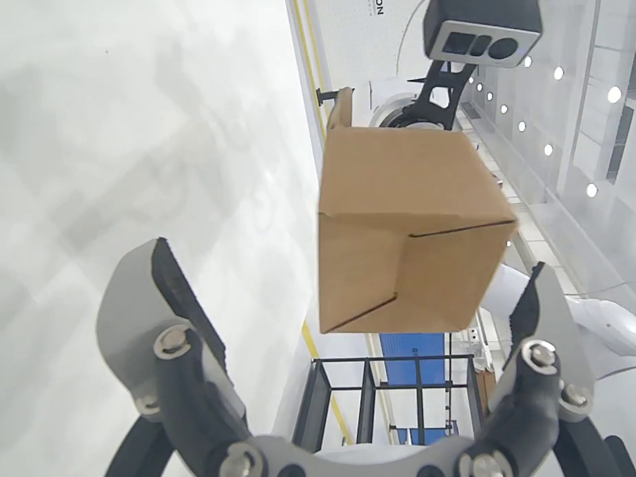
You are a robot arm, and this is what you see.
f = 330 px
- Does a 4.4 cm opening suffice to grasp the carton across its width?
- No
- how long the carton is (centimetres)?
- Approximately 11.0 cm
